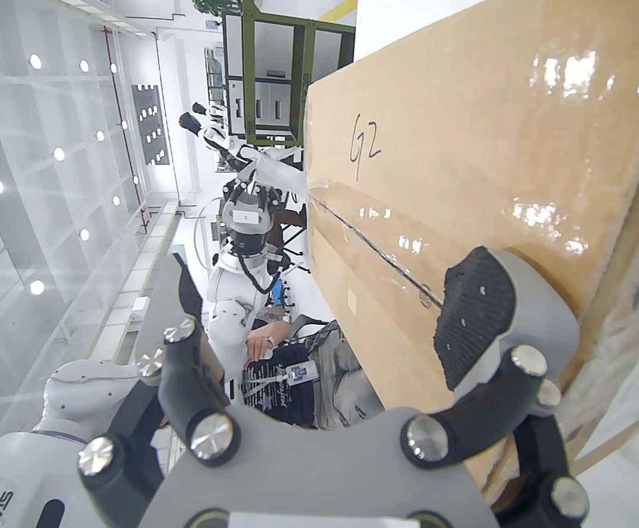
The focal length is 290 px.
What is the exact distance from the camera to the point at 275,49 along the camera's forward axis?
5.070ft

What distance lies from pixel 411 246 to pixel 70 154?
6594 mm

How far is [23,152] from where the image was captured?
388.9 centimetres

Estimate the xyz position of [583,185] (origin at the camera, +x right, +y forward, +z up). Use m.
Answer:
(0.063, 0.060, 0.018)

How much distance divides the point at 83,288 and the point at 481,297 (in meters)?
6.178

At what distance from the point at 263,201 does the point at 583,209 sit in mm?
407

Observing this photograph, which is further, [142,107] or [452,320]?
[142,107]

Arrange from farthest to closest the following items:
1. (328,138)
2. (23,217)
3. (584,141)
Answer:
(23,217) → (328,138) → (584,141)

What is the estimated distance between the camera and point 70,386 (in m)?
0.482

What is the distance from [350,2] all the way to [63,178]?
5.311 meters

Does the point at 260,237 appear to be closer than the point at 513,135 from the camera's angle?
No

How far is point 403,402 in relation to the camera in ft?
0.626

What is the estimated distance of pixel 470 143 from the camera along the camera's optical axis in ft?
0.307

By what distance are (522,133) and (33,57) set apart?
6714 millimetres

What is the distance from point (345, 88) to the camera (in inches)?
7.63

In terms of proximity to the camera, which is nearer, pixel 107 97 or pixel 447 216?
pixel 447 216

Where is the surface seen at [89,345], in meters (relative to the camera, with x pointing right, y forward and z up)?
(-3.689, 4.640, -1.306)

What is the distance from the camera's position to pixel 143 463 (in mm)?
69

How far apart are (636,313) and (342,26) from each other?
1983 millimetres

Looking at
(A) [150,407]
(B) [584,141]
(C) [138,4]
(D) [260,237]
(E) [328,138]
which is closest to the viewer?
(B) [584,141]

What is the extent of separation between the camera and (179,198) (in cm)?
611.3

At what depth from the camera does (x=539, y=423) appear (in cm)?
6.9

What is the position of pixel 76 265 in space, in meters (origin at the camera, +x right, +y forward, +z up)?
(-4.114, 4.804, -0.030)
